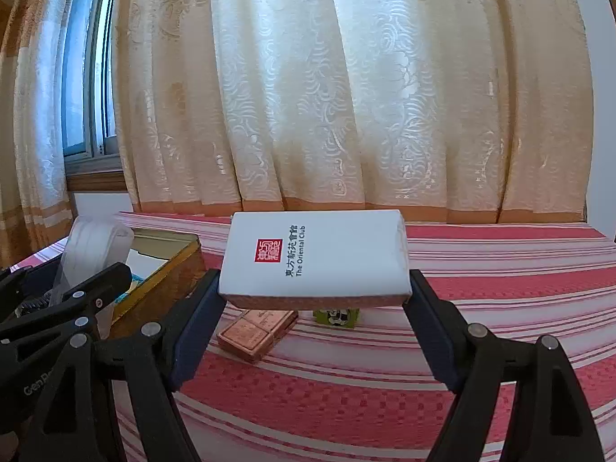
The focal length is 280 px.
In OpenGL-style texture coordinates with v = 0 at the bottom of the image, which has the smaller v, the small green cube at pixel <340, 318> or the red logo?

The small green cube

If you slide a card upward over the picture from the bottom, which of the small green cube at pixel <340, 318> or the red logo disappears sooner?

The small green cube

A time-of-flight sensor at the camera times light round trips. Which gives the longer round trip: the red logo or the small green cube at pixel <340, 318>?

The small green cube

